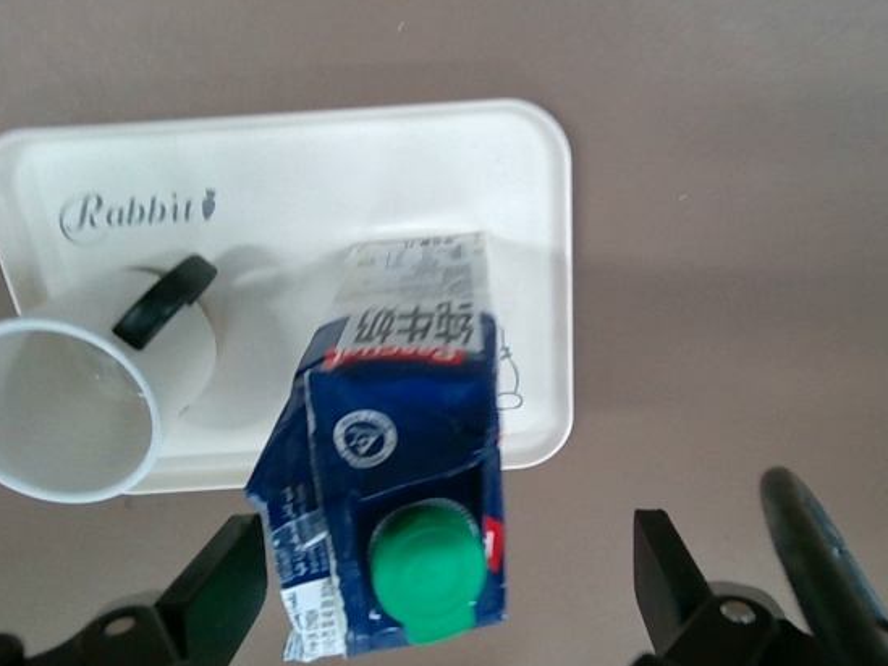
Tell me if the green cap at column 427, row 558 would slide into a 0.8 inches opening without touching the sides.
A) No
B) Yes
A)
